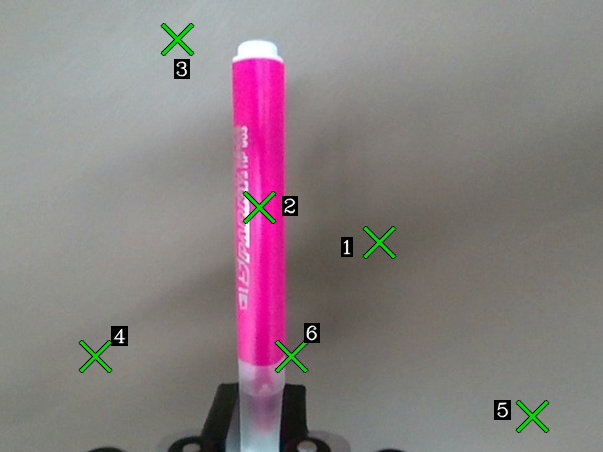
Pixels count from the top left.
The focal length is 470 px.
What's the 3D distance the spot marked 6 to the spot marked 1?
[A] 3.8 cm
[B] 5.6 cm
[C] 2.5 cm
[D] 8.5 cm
[D] 8.5 cm

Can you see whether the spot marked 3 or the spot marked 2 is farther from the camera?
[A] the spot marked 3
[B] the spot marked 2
[A] the spot marked 3

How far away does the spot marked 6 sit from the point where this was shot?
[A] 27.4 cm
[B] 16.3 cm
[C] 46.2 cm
[A] 27.4 cm

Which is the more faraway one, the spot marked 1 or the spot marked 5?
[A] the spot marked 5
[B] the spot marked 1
[A] the spot marked 5

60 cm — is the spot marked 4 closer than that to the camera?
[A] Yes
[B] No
[A] Yes

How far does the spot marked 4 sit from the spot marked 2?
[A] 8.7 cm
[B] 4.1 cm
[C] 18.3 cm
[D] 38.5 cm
[C] 18.3 cm

